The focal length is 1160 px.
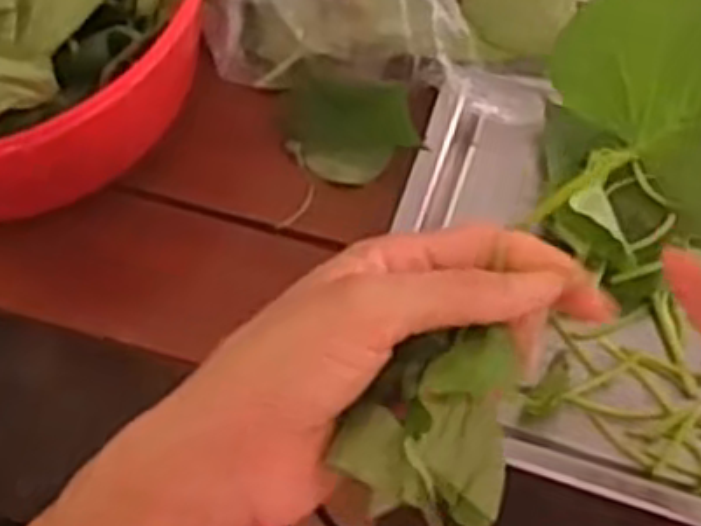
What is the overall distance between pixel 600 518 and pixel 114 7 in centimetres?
43.0

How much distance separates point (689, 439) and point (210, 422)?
0.226 meters

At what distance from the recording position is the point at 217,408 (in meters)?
0.351

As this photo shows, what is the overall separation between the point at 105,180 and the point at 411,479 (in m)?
0.238

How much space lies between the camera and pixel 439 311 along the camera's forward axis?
35.5 centimetres

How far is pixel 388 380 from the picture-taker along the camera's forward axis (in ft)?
1.211

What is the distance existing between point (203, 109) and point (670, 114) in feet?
0.849

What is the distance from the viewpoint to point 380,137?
54.0 centimetres

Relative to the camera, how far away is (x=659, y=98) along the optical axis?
357 millimetres

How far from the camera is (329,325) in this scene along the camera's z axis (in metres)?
0.347

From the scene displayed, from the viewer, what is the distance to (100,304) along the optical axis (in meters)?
0.534

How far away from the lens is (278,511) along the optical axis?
1.204ft

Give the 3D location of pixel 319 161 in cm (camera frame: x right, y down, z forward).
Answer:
(-1.5, -4.7, 53.9)

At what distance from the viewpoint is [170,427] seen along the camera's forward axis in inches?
13.97

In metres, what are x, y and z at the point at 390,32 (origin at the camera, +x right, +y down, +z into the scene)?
(0.018, -0.102, 0.514)

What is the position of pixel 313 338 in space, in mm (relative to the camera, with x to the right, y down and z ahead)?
(-11, 22, 347)
